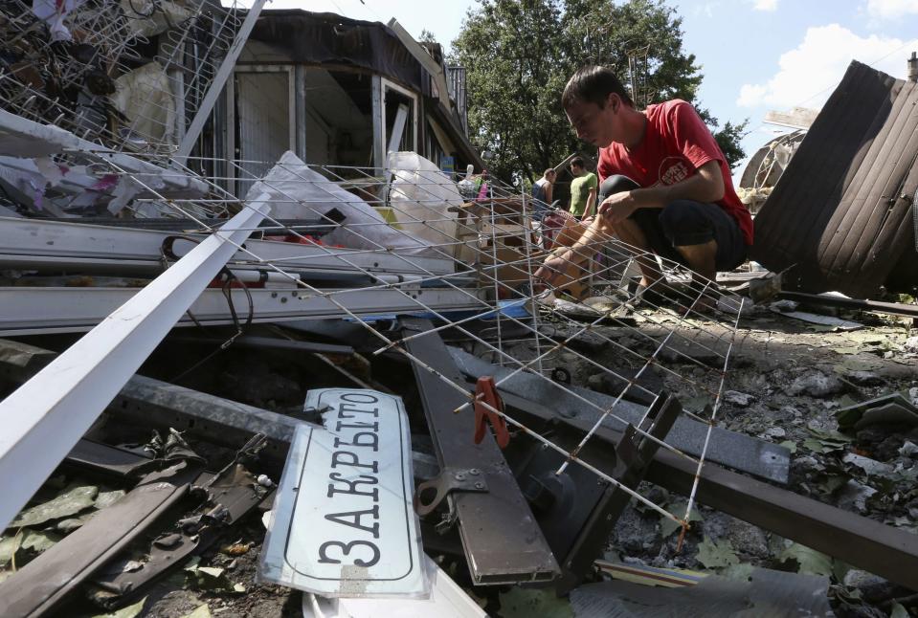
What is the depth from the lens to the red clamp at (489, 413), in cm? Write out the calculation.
Opposite edges: (482, 376), (481, 442)
True size across the line of sight ≈ 9.1 cm
Size in pixels = √((482 - 481)² + (442 - 376)²) = 66 px
Focal length ≈ 590 px
Depth = focal length · true size / size in pixels = 590 · 9.1 / 66 = 81.3 cm
